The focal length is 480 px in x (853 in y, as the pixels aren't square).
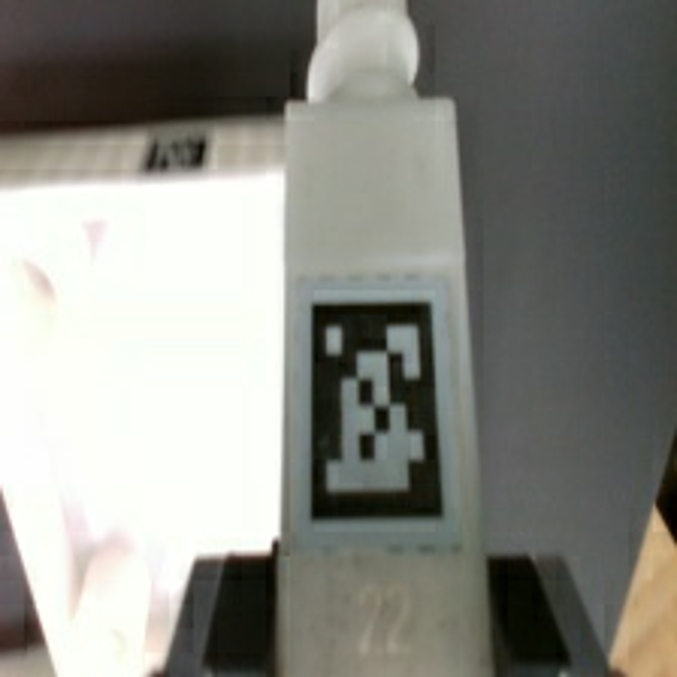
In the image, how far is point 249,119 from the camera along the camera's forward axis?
186mm

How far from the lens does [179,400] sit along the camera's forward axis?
0.221 meters

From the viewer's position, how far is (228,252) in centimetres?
20.2

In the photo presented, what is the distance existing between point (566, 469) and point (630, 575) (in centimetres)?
7.8

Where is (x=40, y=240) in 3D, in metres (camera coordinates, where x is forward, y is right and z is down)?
(0.190, -0.120, -0.021)

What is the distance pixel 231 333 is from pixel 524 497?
17.0 cm

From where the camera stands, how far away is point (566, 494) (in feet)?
0.892

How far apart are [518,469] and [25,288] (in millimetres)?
241

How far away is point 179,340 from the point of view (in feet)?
0.694

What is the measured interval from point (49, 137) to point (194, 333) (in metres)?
0.069

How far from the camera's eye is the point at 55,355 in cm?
20.6

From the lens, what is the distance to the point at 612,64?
0.659 ft

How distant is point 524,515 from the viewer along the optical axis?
0.273 meters

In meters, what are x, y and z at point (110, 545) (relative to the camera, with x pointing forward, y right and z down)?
(0.238, -0.116, 0.059)

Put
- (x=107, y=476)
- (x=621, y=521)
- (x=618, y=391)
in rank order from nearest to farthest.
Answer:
(x=107, y=476)
(x=618, y=391)
(x=621, y=521)

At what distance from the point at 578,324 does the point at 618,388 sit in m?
0.037

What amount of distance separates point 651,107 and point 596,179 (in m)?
0.027

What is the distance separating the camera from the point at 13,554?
0.237m

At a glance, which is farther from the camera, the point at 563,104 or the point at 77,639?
the point at 77,639

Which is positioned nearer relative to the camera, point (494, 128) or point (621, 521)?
point (494, 128)

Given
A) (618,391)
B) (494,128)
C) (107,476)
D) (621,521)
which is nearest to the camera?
(494,128)

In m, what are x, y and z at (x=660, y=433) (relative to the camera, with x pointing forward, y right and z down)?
(0.268, 0.177, 0.032)

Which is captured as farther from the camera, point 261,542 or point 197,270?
point 261,542
